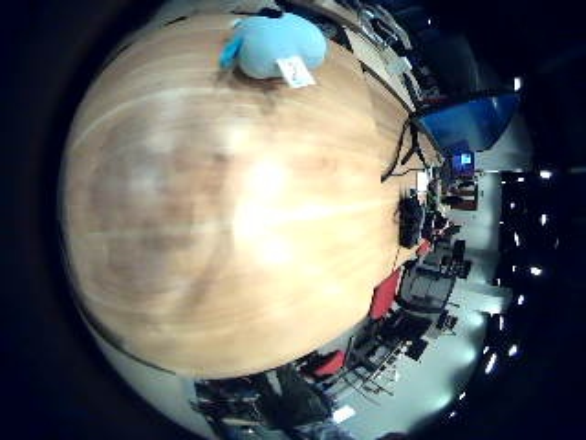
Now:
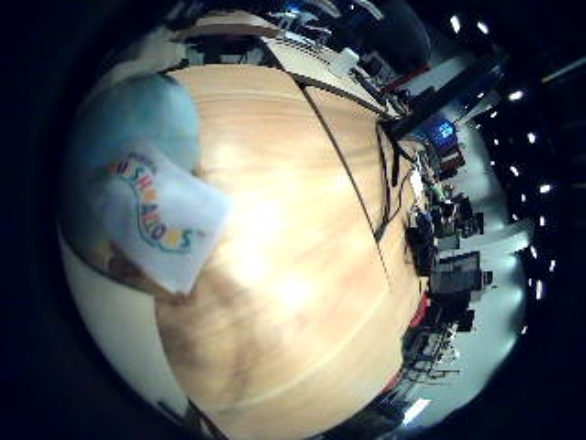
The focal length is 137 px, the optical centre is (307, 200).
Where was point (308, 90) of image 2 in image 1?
[366, 75]
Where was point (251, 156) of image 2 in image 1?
[336, 87]
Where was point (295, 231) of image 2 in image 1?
[345, 125]
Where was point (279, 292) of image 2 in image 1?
[331, 142]
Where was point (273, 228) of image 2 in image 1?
[338, 117]
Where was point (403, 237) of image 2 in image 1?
[397, 202]
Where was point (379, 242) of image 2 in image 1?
[380, 185]
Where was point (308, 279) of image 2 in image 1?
[344, 148]
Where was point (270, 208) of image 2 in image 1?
[338, 109]
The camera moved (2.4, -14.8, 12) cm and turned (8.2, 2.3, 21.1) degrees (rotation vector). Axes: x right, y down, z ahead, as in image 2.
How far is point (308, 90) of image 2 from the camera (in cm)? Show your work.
Same point in image 1: (366, 75)
Lens distortion: too large to triangulate
Estimated depth ≈ 29.3 cm
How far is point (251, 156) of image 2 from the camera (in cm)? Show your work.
Same point in image 1: (336, 87)
Lens distortion: too large to triangulate
Estimated depth ≈ 12.4 cm
